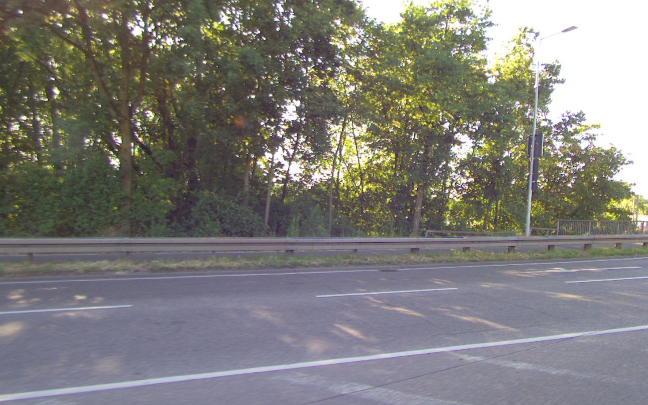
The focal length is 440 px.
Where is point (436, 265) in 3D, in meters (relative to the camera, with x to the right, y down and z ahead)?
(3.26, 1.74, 12.32)

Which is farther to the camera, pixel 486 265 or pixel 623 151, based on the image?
pixel 623 151

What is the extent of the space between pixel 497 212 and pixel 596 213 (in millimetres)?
5715

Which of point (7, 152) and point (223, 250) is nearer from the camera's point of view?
point (223, 250)

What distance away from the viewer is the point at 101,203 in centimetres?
1355

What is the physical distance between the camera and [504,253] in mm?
14130

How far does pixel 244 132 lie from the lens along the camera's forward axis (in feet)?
41.0

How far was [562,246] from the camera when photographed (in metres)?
17.1

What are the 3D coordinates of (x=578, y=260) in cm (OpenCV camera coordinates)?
(852, 185, 1389)

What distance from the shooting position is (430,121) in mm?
16749

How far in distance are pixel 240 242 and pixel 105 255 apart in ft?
12.4

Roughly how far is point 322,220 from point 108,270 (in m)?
7.53

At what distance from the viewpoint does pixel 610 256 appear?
15.0 meters

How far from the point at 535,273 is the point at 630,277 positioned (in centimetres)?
216

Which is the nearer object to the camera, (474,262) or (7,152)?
(474,262)

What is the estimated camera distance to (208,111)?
461 inches

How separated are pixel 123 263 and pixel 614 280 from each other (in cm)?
1144

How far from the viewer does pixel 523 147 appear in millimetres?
20255

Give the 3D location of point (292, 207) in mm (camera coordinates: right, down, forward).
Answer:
(-1158, 191, 16814)

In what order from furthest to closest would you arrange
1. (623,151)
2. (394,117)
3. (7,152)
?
(623,151) → (394,117) → (7,152)

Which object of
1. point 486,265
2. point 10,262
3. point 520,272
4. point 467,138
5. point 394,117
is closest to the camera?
point 10,262

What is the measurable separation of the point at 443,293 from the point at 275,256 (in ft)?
16.9

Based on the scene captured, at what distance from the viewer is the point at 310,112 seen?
11889 millimetres
